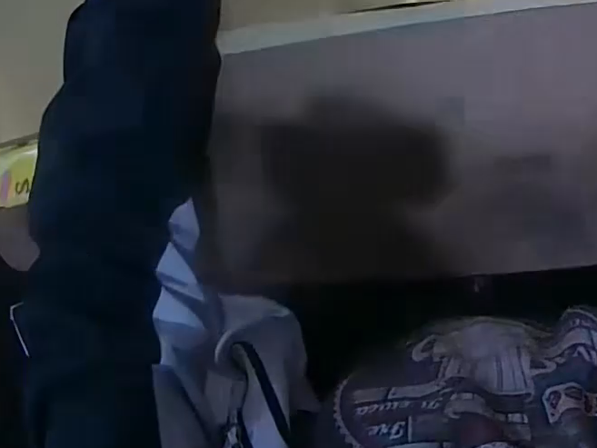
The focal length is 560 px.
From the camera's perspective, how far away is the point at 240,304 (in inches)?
16.68

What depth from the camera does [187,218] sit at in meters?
0.317

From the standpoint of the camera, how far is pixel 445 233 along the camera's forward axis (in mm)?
366

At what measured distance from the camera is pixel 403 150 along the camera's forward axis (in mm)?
367

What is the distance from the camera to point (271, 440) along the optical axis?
0.239m

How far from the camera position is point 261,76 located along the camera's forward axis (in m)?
0.388

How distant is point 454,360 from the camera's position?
0.280m

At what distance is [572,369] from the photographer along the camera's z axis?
234 mm
